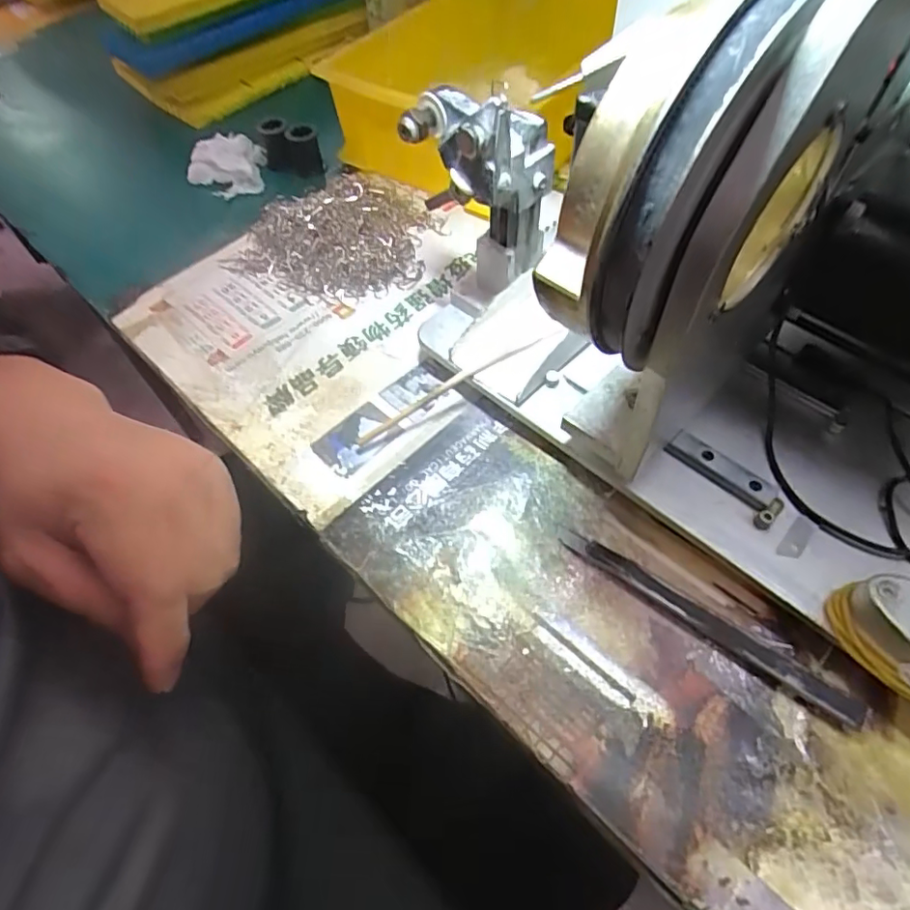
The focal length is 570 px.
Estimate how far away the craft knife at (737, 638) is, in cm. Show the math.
Edges: (585, 551), (865, 721)
Actual size across the line of sight: about 14.6 cm
Size in the image = sqrt((865 - 585)^2 + (721 - 551)^2) = 328 px
Distance = focal length * actual size / size in the image = 570 * 14.6 / 328 = 25.4 cm
